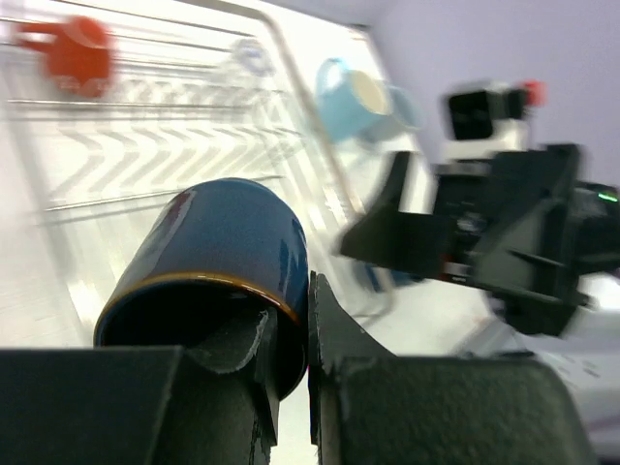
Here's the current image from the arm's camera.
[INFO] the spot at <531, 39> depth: 70.7 centimeters.
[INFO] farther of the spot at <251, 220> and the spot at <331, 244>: The spot at <331, 244>.
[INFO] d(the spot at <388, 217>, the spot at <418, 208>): 50.6 centimeters.
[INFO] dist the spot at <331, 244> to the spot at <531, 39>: 56.2 centimeters.
